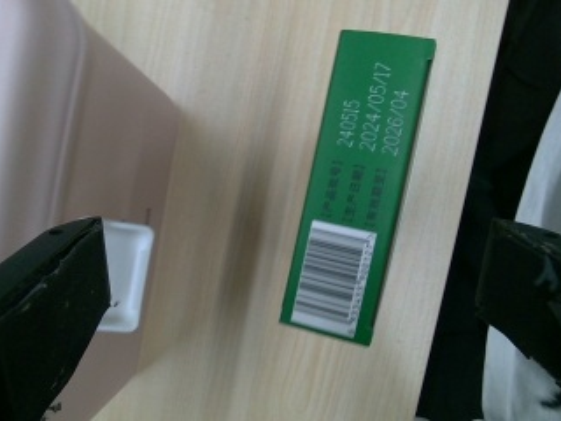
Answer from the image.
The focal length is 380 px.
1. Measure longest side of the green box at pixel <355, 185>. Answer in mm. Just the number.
90
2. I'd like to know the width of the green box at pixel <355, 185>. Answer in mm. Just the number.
27
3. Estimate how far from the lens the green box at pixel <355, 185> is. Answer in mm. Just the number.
112
